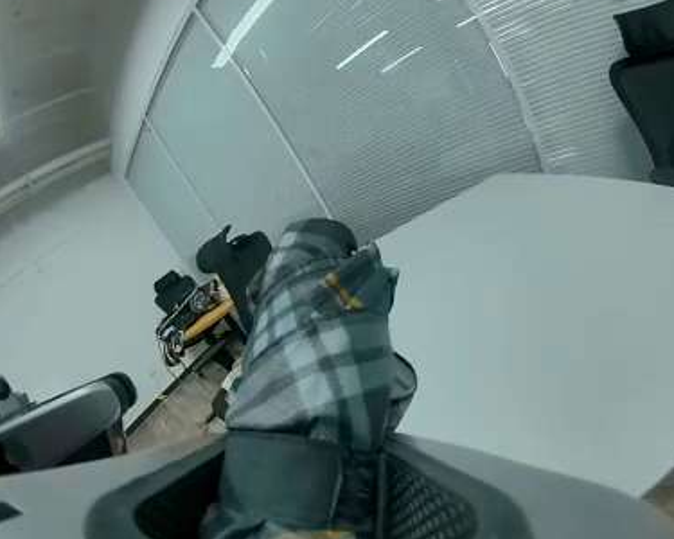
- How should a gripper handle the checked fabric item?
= Grip a thick fold firmly, then lift slowly
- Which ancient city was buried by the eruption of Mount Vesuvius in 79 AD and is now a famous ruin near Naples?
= The city was Pompeii.
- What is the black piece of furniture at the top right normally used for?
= Sitting on
- Quick one: depth of the spot at (322, 349) (metres)? Leave out the unit.
= 0.083
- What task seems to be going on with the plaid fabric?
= Picking up or moving the cloth
